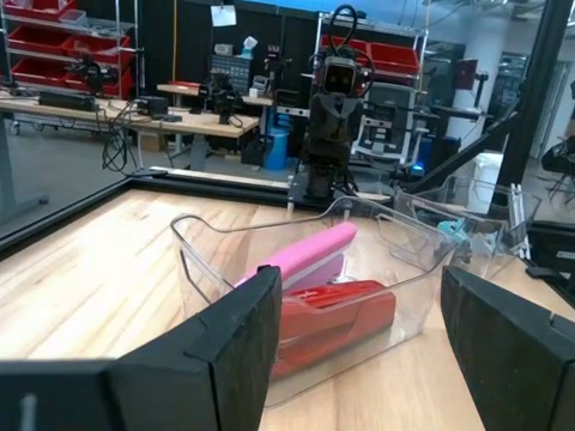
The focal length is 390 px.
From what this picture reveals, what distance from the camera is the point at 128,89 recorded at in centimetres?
443.0

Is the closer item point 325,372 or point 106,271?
point 325,372

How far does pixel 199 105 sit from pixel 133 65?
7.427 feet

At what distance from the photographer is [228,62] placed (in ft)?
15.198

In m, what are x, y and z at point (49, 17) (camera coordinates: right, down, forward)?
(-2.342, -1.969, 4.112)

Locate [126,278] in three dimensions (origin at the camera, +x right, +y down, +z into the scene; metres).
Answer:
(-0.186, 0.073, 0.473)

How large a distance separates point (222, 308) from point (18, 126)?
5.473 m

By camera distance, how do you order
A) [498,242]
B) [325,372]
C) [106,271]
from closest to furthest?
[325,372] < [106,271] < [498,242]

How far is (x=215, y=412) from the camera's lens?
0.061 metres

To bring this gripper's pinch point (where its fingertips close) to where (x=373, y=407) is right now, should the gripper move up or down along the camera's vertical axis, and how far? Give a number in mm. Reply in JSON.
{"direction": "down", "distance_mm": 138}

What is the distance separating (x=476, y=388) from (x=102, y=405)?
0.077 m

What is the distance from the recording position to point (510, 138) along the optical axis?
680mm

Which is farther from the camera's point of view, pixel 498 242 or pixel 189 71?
pixel 189 71

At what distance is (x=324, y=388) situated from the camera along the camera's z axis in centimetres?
32.8

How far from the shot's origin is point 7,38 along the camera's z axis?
408.0cm

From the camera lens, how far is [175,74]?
4657mm

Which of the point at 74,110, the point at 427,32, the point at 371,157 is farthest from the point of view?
the point at 427,32

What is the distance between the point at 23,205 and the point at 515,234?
303.4cm

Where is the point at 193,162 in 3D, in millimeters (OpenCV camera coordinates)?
(-544, -313, 2355)

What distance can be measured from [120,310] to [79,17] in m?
4.777

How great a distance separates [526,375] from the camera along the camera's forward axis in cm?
6.4

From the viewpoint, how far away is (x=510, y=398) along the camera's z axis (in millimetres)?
69

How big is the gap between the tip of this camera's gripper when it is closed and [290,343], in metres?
0.226

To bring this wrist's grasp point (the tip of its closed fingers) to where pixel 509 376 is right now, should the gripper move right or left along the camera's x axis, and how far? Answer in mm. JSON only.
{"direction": "right", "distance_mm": 20}

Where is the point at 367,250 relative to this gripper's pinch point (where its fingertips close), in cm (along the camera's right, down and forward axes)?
(10.6, 3.6, 50.4)

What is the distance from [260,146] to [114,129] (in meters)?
0.776

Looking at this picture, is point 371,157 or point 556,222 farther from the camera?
point 371,157
